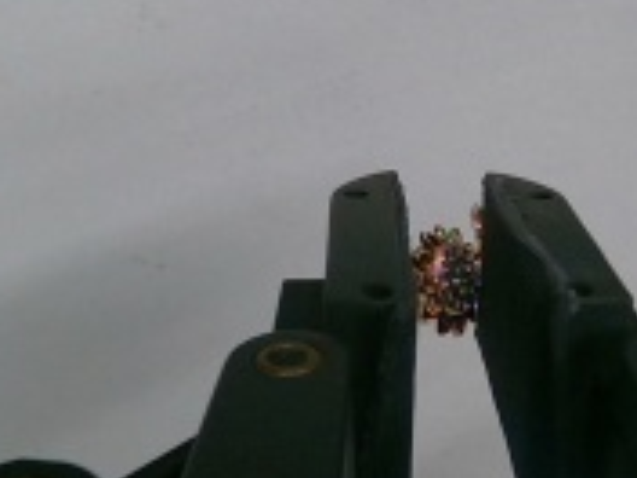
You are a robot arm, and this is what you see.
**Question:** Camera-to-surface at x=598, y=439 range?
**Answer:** From the lens, the surface at x=598, y=439 is about 80 millimeters away.

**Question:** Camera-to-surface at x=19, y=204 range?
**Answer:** From the lens, the surface at x=19, y=204 is about 169 millimeters away.

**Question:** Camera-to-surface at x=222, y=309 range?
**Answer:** From the lens, the surface at x=222, y=309 is about 174 millimeters away.

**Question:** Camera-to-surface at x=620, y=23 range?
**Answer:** From the lens, the surface at x=620, y=23 is about 245 millimeters away.

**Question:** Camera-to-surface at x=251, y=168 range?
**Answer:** From the lens, the surface at x=251, y=168 is about 188 millimeters away.

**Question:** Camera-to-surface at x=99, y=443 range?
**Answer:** From the lens, the surface at x=99, y=443 is about 158 millimeters away.

